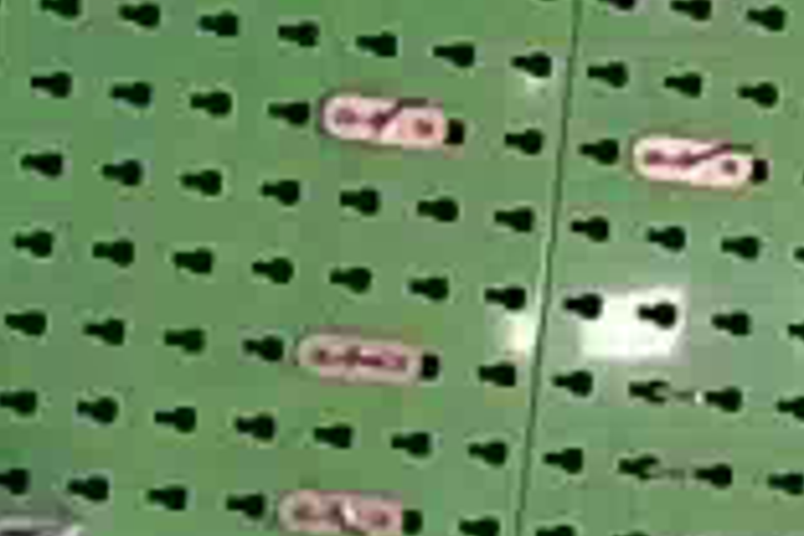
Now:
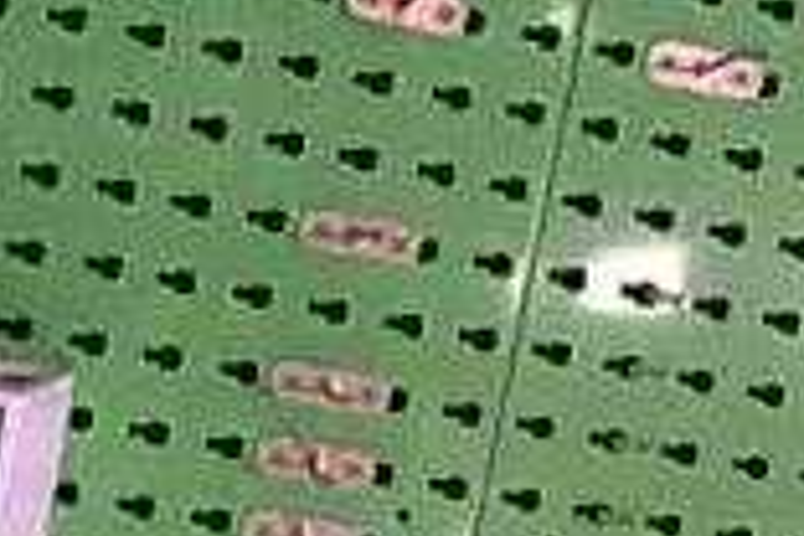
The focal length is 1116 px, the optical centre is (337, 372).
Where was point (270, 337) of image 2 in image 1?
[276, 468]
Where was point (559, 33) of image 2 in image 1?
[541, 136]
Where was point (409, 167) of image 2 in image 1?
[402, 283]
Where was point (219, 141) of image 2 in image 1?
[205, 274]
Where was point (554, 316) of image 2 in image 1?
[563, 422]
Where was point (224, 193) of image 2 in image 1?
[218, 325]
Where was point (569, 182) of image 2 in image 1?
[566, 285]
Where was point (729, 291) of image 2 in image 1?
[739, 381]
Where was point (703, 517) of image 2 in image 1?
out of view
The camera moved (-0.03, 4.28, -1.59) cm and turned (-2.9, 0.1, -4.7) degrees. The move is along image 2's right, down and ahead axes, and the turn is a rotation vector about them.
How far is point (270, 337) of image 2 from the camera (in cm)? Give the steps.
Same point in image 1: (276, 468)
Lens distortion: small
With the camera's turn undone = (276, 468) rotated by (2.9, -0.1, 4.7) degrees = (269, 406)
Disparity in y = 406 - 337 = 69 px
Pixels from centre = 406 - 372 = 34 px
Depth = (focal length * move down - pixels from centre * move ahead) / disparity = (1116 * 4.28 - 34 * (-1.59)) / 69 = (4776.48 - (-54.06)) / 69 = 4830.54 / 69 = 70.0 cm
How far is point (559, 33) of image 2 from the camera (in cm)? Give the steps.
Same point in image 1: (541, 136)
Lens distortion: small
With the camera's turn undone = (541, 136) rotated by (2.9, -0.1, 4.7) degrees = (563, 94)
Disparity in y = 94 - 33 = 61 px
Pixels from centre = 94 - 372 = -278 px
Depth = (focal length * move down - pixels from centre * move ahead) / disparity = (1116 * 4.28 - (-278) * (-1.59)) / 61 = (4776.48 - 442.02) / 61 = 4334.46 / 61 = 71.1 cm
